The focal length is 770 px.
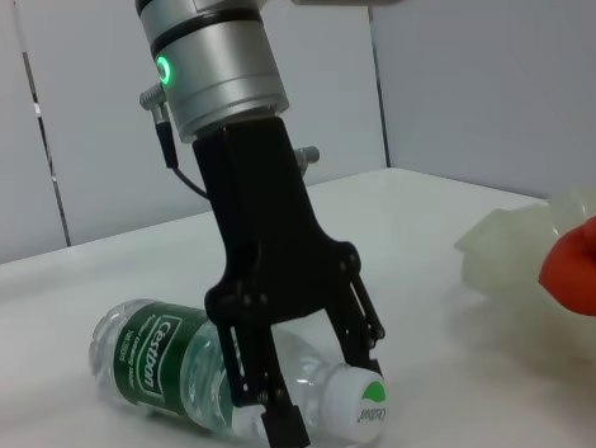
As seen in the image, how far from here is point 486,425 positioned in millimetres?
389

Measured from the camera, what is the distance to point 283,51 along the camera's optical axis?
0.896 meters

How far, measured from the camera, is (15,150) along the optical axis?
0.819 meters

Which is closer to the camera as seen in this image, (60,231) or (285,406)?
(285,406)

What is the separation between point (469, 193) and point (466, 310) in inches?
11.91

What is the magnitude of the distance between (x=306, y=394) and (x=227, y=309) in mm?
65

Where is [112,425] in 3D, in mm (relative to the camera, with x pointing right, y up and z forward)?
(-106, -115, 440)

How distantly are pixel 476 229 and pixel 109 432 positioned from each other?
0.847ft

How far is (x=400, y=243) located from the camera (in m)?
0.684

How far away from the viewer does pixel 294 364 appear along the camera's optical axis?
1.245 feet

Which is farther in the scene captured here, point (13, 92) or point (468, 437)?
point (13, 92)

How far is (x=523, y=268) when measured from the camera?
0.497m

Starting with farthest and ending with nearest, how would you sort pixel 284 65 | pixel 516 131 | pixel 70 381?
pixel 284 65
pixel 516 131
pixel 70 381

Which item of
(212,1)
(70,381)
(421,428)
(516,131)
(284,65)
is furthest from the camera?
(284,65)

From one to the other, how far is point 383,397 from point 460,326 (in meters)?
0.153

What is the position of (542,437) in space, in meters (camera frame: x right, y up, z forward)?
(0.114, -0.100, 0.373)

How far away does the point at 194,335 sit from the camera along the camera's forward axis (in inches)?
15.90

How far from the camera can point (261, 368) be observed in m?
0.334

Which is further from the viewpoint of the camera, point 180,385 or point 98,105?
point 98,105

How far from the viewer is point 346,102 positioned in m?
0.941

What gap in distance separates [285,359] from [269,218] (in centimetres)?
8.2

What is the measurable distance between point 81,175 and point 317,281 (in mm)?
566

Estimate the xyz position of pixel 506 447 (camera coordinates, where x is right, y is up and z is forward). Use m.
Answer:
(0.097, -0.104, 0.369)
